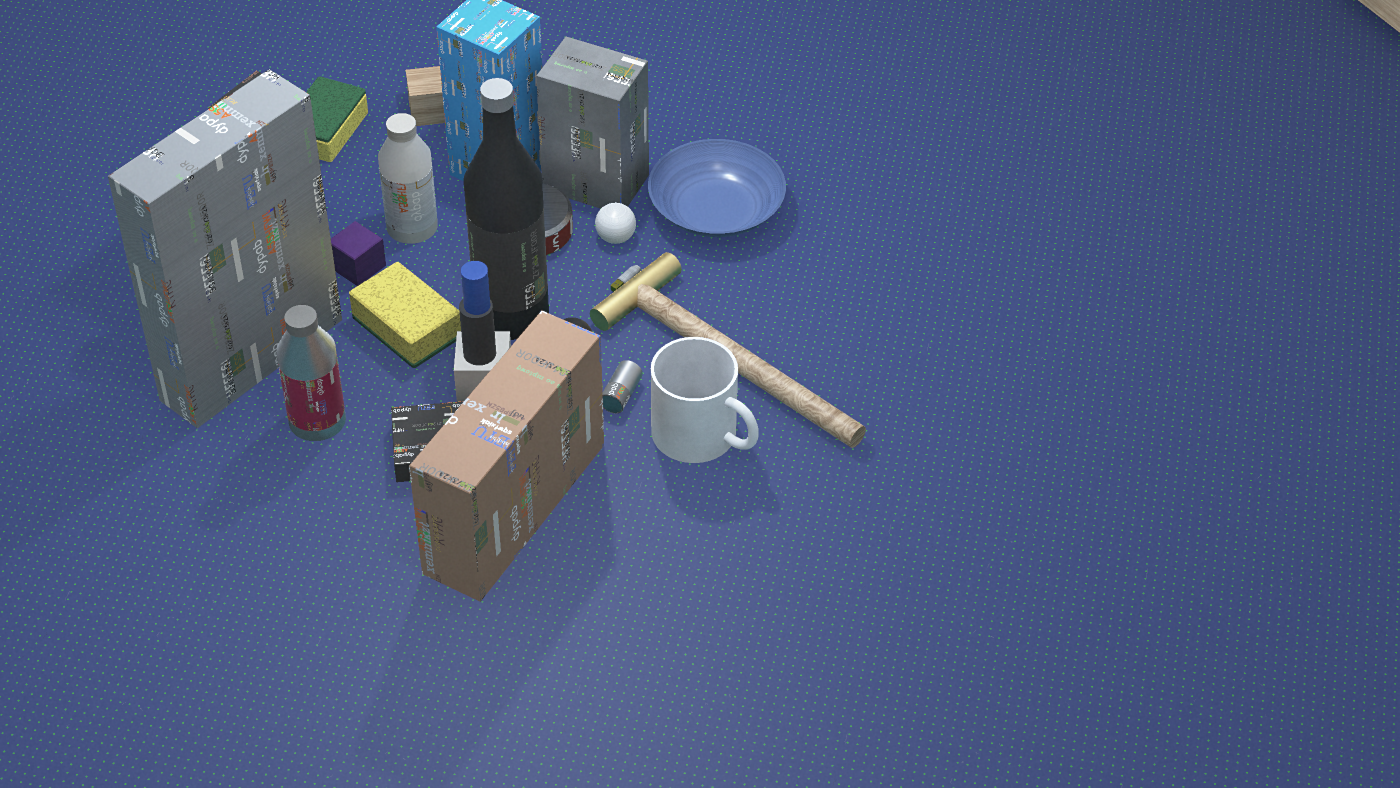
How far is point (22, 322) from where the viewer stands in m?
2.50

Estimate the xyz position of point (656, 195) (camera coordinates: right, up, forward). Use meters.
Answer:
(-0.046, 0.210, 2.594)

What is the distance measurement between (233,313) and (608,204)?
0.43 m

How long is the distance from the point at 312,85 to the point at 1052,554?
0.98m

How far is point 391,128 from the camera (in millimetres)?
2483

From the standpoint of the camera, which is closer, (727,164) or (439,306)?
(439,306)

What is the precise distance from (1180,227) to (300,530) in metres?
0.98

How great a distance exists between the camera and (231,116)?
2.25 metres

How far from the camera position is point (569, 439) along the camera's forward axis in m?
2.31

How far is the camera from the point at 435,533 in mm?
2222

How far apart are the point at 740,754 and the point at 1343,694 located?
0.55m

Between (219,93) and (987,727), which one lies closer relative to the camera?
(987,727)

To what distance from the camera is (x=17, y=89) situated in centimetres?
273.6

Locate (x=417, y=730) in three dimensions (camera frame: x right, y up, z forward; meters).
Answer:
(-0.249, -0.297, 2.168)

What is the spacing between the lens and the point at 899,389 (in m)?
2.44

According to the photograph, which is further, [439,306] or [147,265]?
[439,306]

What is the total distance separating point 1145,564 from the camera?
230.0cm
